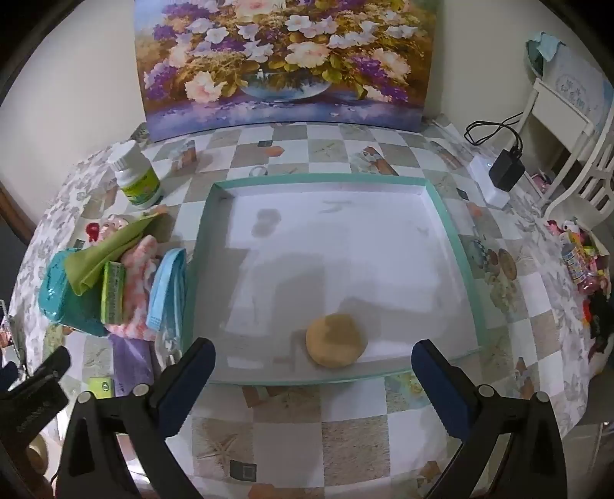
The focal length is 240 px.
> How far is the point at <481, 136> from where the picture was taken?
I'd say 0.440 m.
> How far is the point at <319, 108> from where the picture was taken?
I'd say 0.378 m.
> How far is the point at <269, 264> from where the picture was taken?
I'd say 0.250 m.
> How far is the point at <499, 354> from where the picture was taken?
I'd say 0.205 m.
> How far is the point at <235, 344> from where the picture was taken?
I'd say 0.210 m.
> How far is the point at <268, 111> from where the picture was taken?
I'd say 0.377 m.
